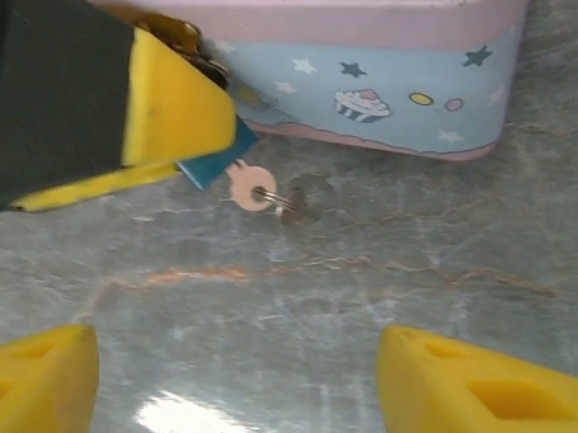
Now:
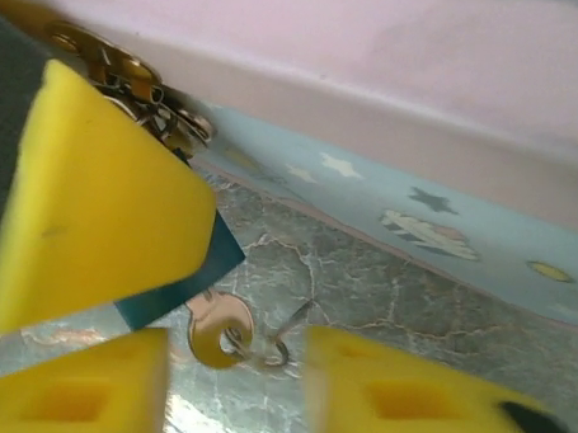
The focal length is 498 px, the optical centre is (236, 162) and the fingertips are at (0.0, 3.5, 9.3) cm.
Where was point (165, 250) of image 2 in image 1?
[210, 131]
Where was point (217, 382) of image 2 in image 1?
[276, 285]
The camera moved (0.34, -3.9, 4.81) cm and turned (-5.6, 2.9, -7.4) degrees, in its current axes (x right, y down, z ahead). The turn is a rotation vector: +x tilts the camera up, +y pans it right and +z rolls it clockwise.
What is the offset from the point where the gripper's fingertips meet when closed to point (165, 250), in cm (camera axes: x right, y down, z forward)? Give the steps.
In image 1: (210, 131)
Lens distortion: small
With the camera's turn undone = (210, 131) rotated by (5.6, -2.9, 7.4) degrees = (192, 77)
Shift in y = 77 - 250 = -173 px
Pixels from centre = 77 - 162 = -85 px
Depth = (focal length * move down - pixels from centre * move ahead) / shift = (498 * (-3.9) - (-85) * 4.81) / (-173) = (-1942.2 - (-408.85)) / (-173) = -1533.35 / (-173) = 8.9 cm
Right of the camera = (x - centre x) * depth / focal length = (165 - 236) * 8.9 / 498 = -1.3 cm
Down from the camera = (y - centre y) * depth / focal length = (250 - 162) * 8.9 / 498 = 1.6 cm
From the fingertips = (right, down, depth) - fingertips = (-1.3, 1.6, 8.9) - (0.0, 3.5, 9.3) = (-1.3, -1.9, -0.4) cm
Would the fingertips close on that exact spot? no
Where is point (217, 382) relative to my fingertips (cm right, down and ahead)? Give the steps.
In image 1: (276, 285)
Lens distortion: small
With the camera's turn undone = (276, 285) rotated by (5.6, -2.9, 7.4) degrees = (238, 237)
Shift in y = 237 - 382 = -145 px
Pixels from centre = 237 - 162 = 75 px
Depth = (focal length * move down - pixels from centre * move ahead) / shift = (498 * (-3.9) - 75 * 4.81) / (-145) = (-1942.2 - 360.75) / (-145) = -2302.95 / (-145) = 15.9 cm
Right of the camera = (x - centre x) * depth / focal length = (217 - 236) * 15.9 / 498 = -0.6 cm
Down from the camera = (y - centre y) * depth / focal length = (382 - 162) * 15.9 / 498 = 7.0 cm
From the fingertips = (right, down, depth) - fingertips = (-0.6, 7.0, 15.9) - (0.0, 3.5, 9.3) = (-0.6, 3.5, 6.6) cm
Would the fingertips close on that exact spot? no
